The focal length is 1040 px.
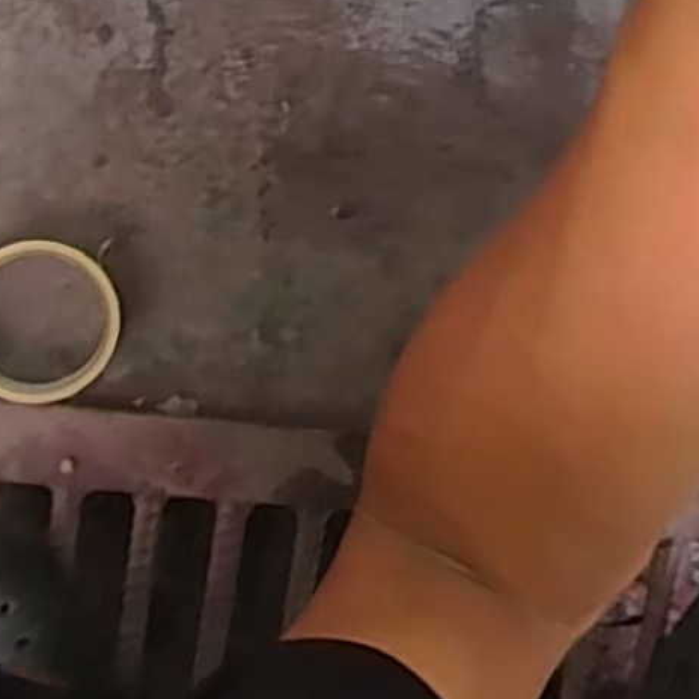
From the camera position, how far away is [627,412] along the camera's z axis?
276 millimetres

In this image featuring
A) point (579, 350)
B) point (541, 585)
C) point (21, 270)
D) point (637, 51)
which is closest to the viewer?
point (637, 51)

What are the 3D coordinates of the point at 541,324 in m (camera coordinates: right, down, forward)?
(0.049, -0.007, 0.268)

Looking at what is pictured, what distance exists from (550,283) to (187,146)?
0.379 meters

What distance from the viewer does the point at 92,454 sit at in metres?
0.625

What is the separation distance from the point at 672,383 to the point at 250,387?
38.8 centimetres

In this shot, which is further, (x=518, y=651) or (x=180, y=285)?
(x=180, y=285)

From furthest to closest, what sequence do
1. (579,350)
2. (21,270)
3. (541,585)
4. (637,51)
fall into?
(21,270) → (541,585) → (579,350) → (637,51)

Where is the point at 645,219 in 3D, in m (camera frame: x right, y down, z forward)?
(0.069, -0.031, 0.245)

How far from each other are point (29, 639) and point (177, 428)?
5.69 inches

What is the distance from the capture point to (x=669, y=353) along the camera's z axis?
0.876ft

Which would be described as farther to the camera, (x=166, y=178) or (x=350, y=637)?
(x=166, y=178)

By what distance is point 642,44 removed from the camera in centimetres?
22.9

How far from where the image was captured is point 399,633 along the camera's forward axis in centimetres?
28.9

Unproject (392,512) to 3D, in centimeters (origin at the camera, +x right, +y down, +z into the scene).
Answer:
(1.2, 4.8, 31.2)

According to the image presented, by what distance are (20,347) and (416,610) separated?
0.379 metres

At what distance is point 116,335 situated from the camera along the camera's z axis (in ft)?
1.995

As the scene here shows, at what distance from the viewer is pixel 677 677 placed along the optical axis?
0.691m

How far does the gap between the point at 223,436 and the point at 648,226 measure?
41.8 centimetres

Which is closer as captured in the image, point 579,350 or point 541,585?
point 579,350

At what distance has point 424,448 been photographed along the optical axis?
0.297 m

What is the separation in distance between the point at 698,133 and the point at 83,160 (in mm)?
435

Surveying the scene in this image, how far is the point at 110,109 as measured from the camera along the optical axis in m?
0.584
